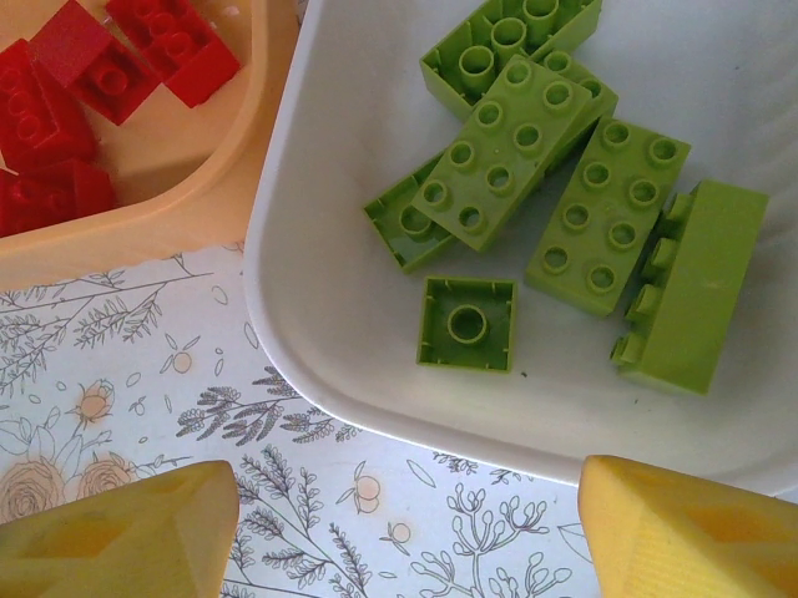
Query: If the photo were a map with north at the top, would the studs-up brick at 503,150 be south of the lime green lego at 469,312?
Result: no
Query: Suppose a sheet of paper hides the photo's right half. Would most of the white tray at 702,71 be hidden?
Result: yes
Query: When handing tools across in bottom-to-top image order, which of the lime green lego at 469,312 or the studs-up brick at 503,150 passes over first?
Result: the lime green lego
